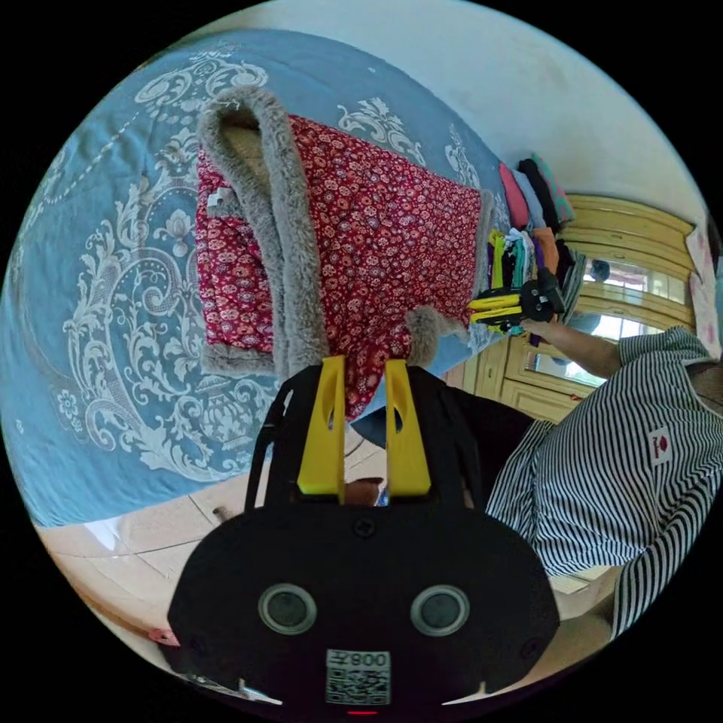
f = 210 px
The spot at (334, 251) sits 7.0in from the camera.
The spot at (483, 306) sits 12.9in from the camera.
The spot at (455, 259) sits 10.8in from the camera.
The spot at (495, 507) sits 10.6in from the camera.
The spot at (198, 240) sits 4.9in from the camera.
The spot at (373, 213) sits 7.3in from the camera.
